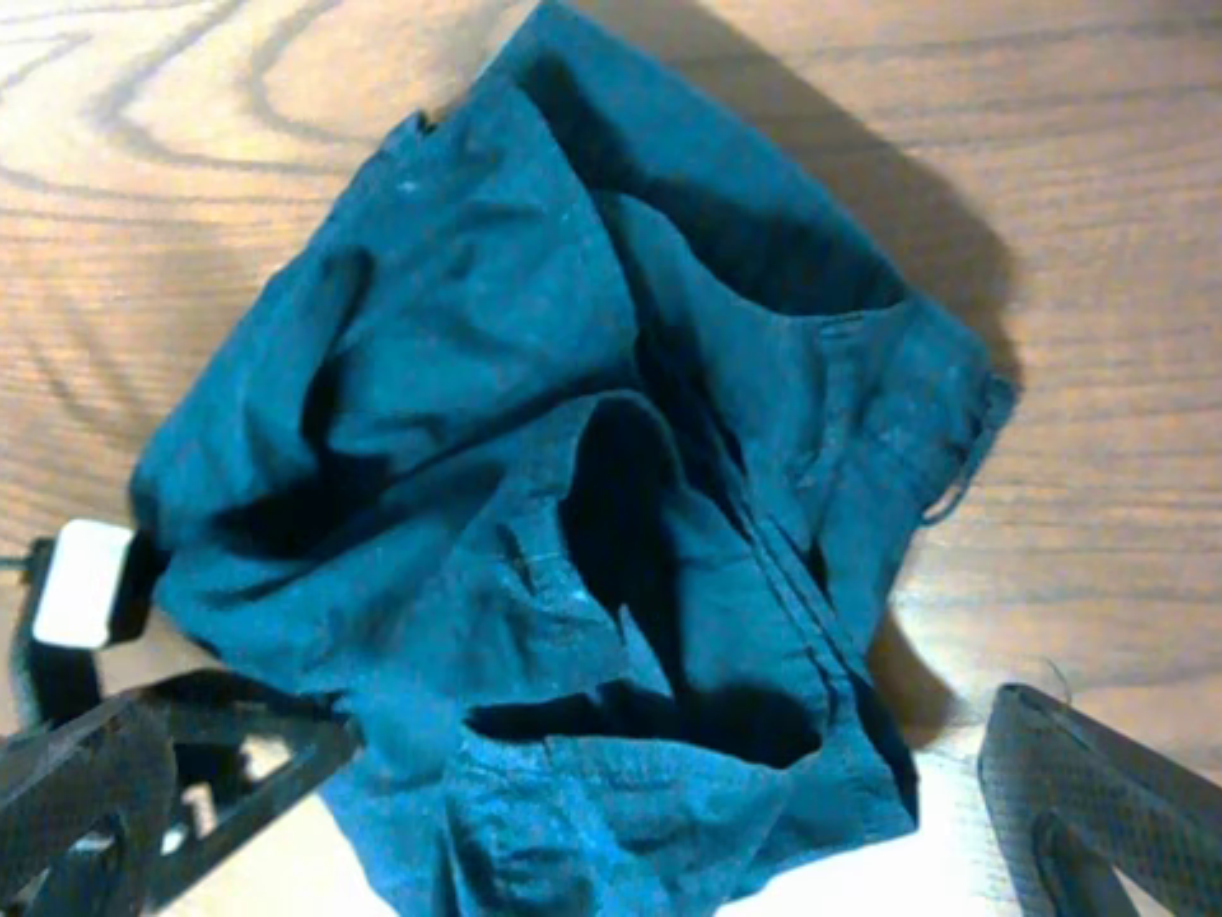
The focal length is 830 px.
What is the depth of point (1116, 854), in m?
0.073
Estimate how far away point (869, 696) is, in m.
0.250
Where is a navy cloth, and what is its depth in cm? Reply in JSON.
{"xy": [558, 449], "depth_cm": 24.1}
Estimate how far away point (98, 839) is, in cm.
8.3
